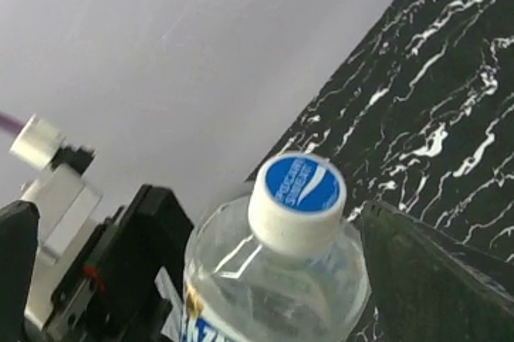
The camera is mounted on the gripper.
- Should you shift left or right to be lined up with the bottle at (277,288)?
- right
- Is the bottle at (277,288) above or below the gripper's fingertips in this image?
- below
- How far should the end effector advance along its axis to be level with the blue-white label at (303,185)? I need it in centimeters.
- 2.4 cm
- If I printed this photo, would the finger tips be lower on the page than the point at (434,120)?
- yes
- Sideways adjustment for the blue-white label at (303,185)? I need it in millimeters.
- right by 32 mm
